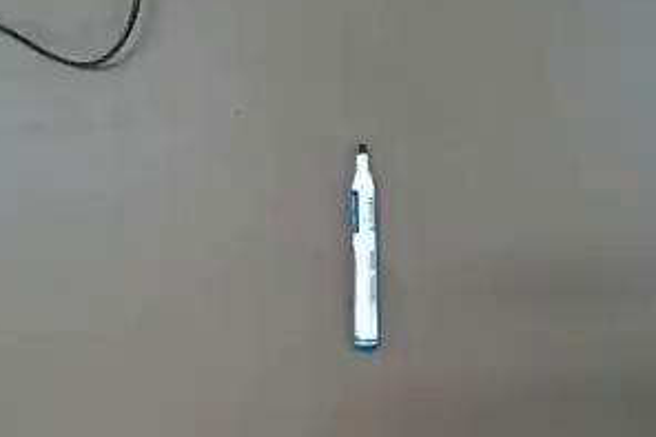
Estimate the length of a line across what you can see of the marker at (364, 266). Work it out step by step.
True size ≈ 13.5 cm
Endpoints: (363, 145), (366, 349)
Size in pixels = sqrt((366 - 363)^2 + (349 - 145)^2) = 204 px
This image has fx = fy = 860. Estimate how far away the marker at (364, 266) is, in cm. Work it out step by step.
Distance from the camera = focal length * true size / size in pixels = 860 * 13.5 / 204 = 56.9 cm
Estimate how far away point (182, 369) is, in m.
0.60
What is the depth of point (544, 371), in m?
0.59
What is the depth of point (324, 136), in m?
0.57
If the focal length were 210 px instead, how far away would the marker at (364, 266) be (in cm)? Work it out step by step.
Distance from the camera = focal length * true size / size in pixels = 210 * 13.5 / 204 = 13.9 cm
